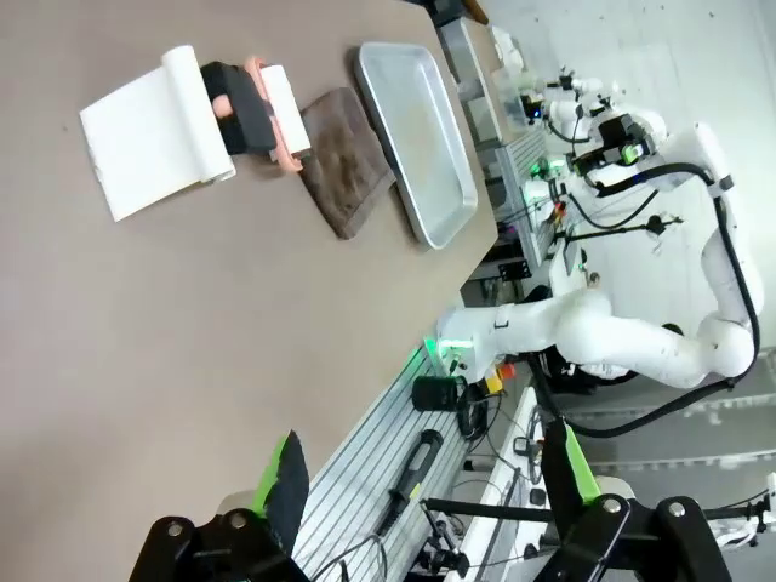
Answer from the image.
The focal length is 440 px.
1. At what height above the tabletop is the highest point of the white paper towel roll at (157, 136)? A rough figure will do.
4 inches.
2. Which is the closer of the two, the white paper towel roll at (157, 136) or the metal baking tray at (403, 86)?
The white paper towel roll.
